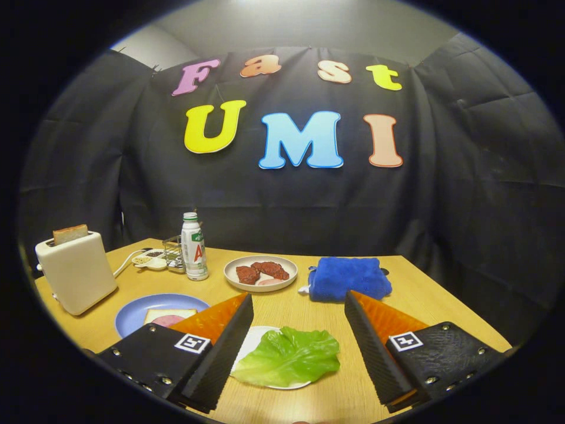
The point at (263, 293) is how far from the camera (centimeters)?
41 cm

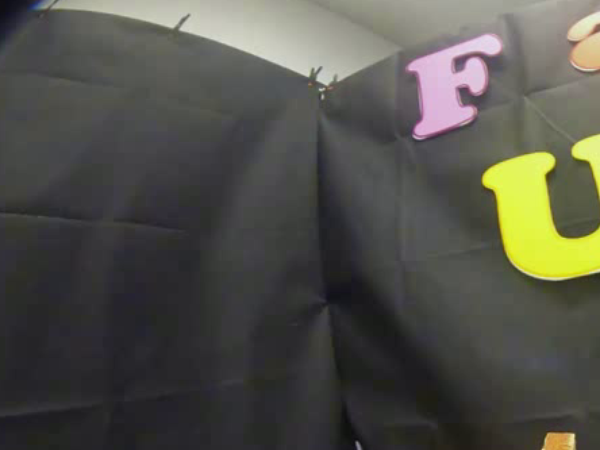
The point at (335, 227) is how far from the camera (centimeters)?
120 cm

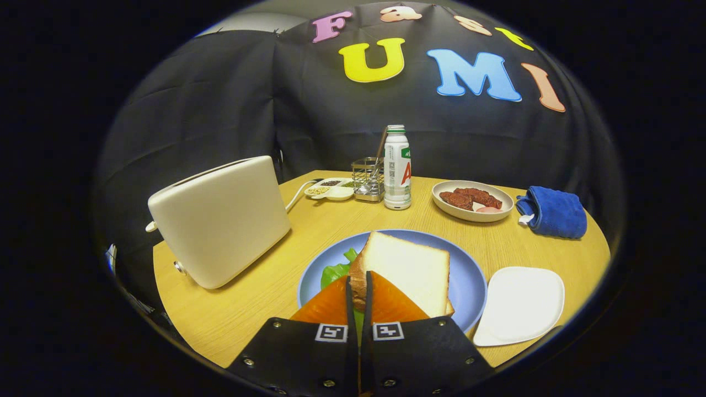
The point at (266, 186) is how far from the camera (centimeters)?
25 cm

